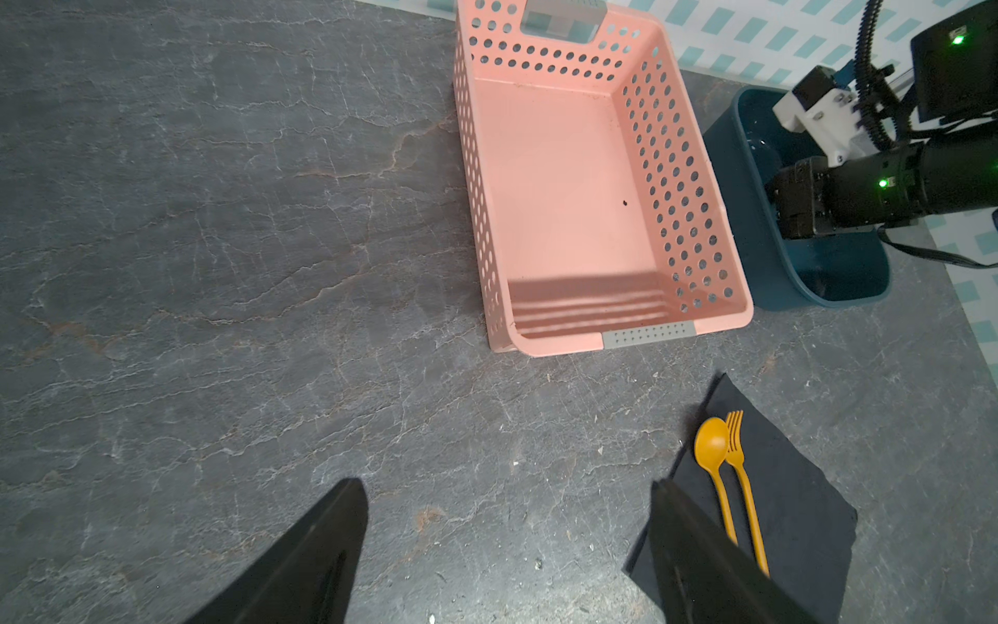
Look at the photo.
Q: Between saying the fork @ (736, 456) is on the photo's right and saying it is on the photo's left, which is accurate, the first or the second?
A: The first.
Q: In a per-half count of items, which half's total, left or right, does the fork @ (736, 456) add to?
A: Right.
